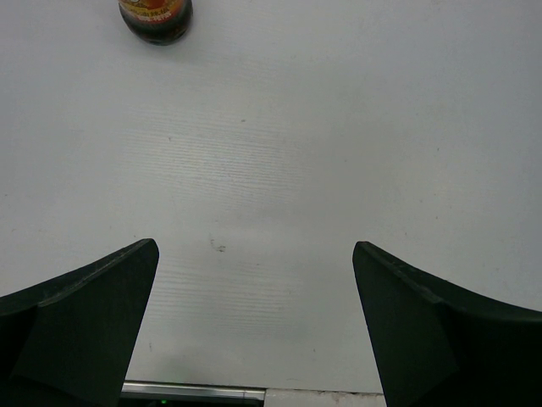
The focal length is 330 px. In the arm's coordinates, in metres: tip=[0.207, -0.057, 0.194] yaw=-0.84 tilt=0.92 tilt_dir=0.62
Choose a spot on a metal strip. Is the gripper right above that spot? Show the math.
Metal strip: pixel (132, 389)
Going straight down, the gripper lands at: (237, 231)
Offset right in the picture ≈ -0.102 m
Offset up in the picture ≈ -0.154 m
Picture right, in the arm's axes = (cos(yaw), sin(yaw)) = (cos(-0.84), sin(-0.84)) = (0.667, -0.745)
Picture up, in the arm's axes = (-sin(yaw), cos(yaw)) = (0.745, 0.667)
Move = offset right · picture right + offset up · picture up = -0.102 · (0.667, -0.745) + (-0.154) · (0.745, 0.667) = (-0.183, -0.027) m
Target = tip + move = (0.207, -0.057) + (-0.183, -0.027) = (0.024, -0.084) m
Length of the move = √((-0.183)² + (-0.027)²) = 0.185 m
Lined up (within 0.02 m)? 0.185 ≥ 0.02, so no
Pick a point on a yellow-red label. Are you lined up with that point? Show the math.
Yellow-red label: pixel (153, 12)
Going straight down, the gripper lands at: (237, 231)
Offset right in the picture ≈ -0.072 m
Offset up in the picture ≈ 0.182 m
Picture right, in the arm's axes = (cos(yaw), sin(yaw)) = (cos(-0.84), sin(-0.84)) = (0.667, -0.745)
Picture up, in the arm's axes = (-sin(yaw), cos(yaw)) = (0.745, 0.667)
Move = offset right · picture right + offset up · picture up = -0.072 · (0.667, -0.745) + 0.182 · (0.745, 0.667) = (0.088, 0.175) m
Target = tip + move = (0.207, -0.057) + (0.088, 0.175) = (0.295, 0.118) m
Length of the move = √(0.088² + 0.175²) = 0.196 m
Lined up (within 0.02 m)? 0.196 ≥ 0.02, so no
